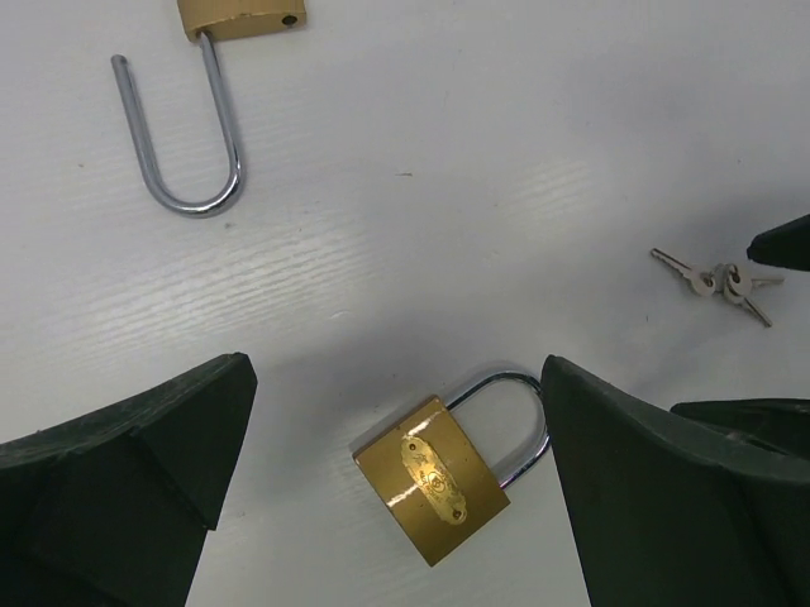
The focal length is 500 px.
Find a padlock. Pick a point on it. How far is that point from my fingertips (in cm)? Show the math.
Where the fingertips would meet: at (395, 362), depth ≈ 15.0 cm
Padlock: at (439, 490), depth ≈ 23.4 cm
Ahead = object depth − fingertip depth = 23.4 − 15.0 = 8.4 cm
Right of the fingertips ≈ 1.8 cm
Down from the fingertips ≈ 7.0 cm
Distance = √(ahead² + right² + down²) = √(8.4² + 1.8² + 7.0²) = 11.1 cm
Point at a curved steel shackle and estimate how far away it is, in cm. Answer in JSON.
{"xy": [223, 201], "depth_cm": 23.1}
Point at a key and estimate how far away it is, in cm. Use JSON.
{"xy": [701, 281], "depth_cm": 28.2}
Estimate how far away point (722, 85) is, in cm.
29.1
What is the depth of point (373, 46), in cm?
25.1
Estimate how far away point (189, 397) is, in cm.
10.9
